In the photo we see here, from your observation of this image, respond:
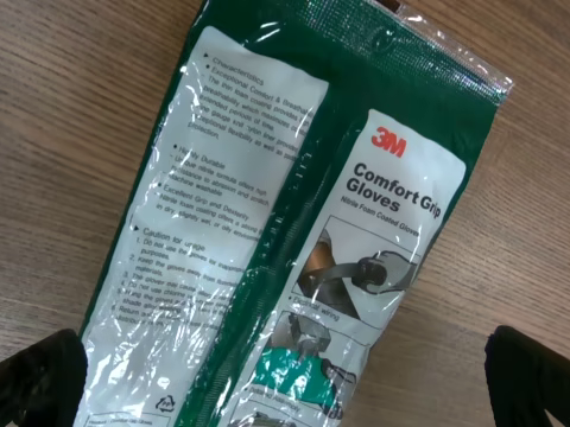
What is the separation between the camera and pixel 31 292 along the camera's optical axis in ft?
0.499

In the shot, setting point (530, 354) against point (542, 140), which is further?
point (542, 140)

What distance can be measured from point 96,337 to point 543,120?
0.760ft

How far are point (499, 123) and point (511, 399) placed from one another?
15.1cm

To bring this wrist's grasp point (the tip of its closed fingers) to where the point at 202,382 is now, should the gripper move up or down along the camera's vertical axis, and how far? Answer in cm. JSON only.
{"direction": "down", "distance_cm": 4.0}

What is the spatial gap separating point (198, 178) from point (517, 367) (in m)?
0.113

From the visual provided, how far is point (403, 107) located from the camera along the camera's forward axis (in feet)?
0.530

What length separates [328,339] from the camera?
17.4 cm

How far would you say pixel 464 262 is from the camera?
0.668 feet

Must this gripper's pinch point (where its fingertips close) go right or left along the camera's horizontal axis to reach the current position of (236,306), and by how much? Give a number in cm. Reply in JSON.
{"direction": "left", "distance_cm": 2.0}

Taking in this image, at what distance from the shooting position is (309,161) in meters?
0.154

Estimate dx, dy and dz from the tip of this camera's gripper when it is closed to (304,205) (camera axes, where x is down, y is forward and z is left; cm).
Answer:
(-3.7, 6.3, -0.9)

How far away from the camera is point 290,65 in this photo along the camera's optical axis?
0.147 m

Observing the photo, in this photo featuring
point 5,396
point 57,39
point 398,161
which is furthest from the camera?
point 398,161

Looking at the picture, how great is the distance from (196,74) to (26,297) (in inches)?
4.34

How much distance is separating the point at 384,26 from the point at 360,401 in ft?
0.605

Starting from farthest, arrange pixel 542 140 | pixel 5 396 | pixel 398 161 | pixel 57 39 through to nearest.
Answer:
pixel 542 140 → pixel 398 161 → pixel 57 39 → pixel 5 396

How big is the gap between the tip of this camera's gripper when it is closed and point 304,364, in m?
0.086

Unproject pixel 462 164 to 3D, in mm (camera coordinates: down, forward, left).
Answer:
(-22, 175, -81)

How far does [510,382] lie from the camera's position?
79mm

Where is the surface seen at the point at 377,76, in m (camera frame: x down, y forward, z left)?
(-0.056, 0.158, -0.038)

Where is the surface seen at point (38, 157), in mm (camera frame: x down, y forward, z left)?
(-21, 143, 92)

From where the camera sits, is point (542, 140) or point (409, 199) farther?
point (542, 140)

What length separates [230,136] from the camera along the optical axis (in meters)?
0.145

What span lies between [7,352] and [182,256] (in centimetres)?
8.3

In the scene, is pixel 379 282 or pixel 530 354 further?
pixel 379 282

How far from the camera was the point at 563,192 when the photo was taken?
211 millimetres
